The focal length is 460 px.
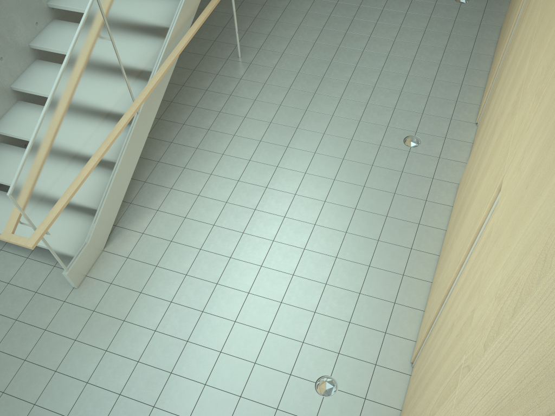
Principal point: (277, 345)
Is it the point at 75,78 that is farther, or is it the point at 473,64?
the point at 473,64

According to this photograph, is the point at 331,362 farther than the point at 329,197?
No

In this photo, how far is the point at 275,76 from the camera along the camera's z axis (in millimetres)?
5706

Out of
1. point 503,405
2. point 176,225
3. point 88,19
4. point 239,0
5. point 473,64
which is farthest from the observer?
point 239,0

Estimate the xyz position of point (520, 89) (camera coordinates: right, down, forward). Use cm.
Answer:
(125, -132, 237)

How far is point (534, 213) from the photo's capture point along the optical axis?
1.30 metres

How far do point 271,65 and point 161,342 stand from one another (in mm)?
4021

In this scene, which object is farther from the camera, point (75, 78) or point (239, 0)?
point (239, 0)

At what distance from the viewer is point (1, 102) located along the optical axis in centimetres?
479

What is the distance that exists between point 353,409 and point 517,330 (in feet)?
8.70

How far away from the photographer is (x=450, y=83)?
18.0 feet

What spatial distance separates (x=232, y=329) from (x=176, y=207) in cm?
160

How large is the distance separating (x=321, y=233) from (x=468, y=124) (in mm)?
2252

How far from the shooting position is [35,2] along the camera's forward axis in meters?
4.82

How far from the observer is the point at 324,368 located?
3.89m

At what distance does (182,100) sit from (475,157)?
3.60 meters

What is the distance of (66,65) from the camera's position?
353 centimetres

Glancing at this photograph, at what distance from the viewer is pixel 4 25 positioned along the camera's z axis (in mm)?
4575

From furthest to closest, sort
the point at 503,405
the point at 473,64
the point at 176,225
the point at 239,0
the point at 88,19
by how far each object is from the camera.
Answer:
the point at 239,0 → the point at 473,64 → the point at 176,225 → the point at 88,19 → the point at 503,405

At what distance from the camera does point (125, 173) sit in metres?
4.56

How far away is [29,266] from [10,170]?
106 cm

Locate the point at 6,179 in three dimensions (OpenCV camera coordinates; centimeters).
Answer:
(-273, -168, 464)

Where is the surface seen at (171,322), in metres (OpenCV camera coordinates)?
(-0.96, -0.21, 4.17)
